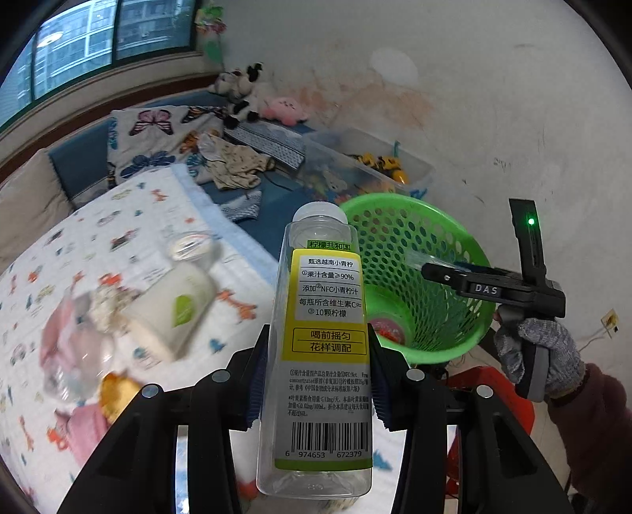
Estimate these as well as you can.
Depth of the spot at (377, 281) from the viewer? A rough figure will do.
~52 centimeters
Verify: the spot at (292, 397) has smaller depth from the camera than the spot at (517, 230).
Yes
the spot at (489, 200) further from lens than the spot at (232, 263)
Yes
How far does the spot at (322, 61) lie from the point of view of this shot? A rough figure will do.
~80 centimeters
